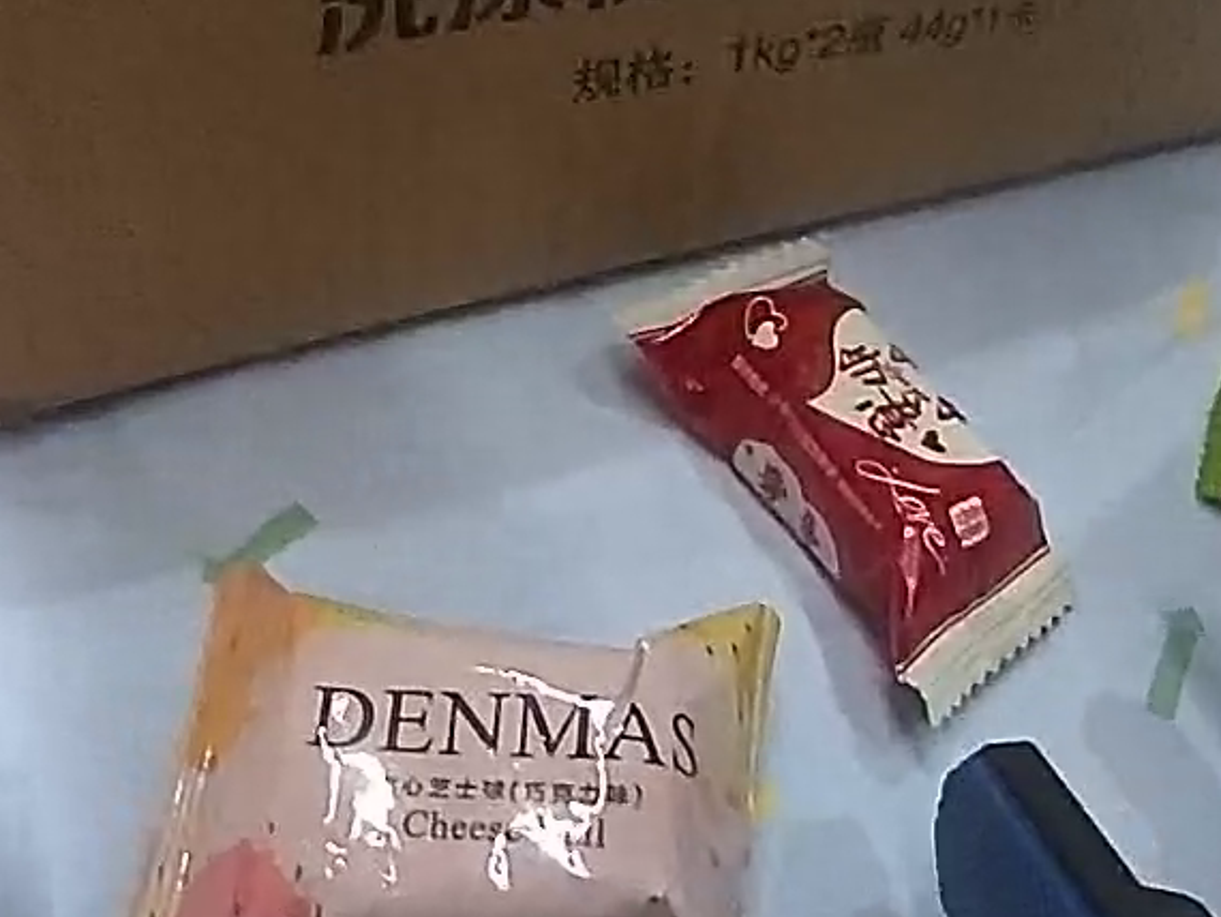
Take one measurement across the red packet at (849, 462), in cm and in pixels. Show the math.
Real span ≈ 2.4 cm
Endpoints: (779, 521), (937, 390)
Span in the image = sqrt((937 - 779)^2 + (521 - 390)^2) = 205 px
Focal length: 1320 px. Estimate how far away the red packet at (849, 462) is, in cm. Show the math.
Depth = focal length * real span / span in the image = 1320 * 2.4 / 205 = 15.5 cm
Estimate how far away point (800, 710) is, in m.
0.141
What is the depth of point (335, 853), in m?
0.107
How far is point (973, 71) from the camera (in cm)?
17.4
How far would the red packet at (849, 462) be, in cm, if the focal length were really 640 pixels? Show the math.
Depth = focal length * real span / span in the image = 640 * 2.4 / 205 = 7.5 cm
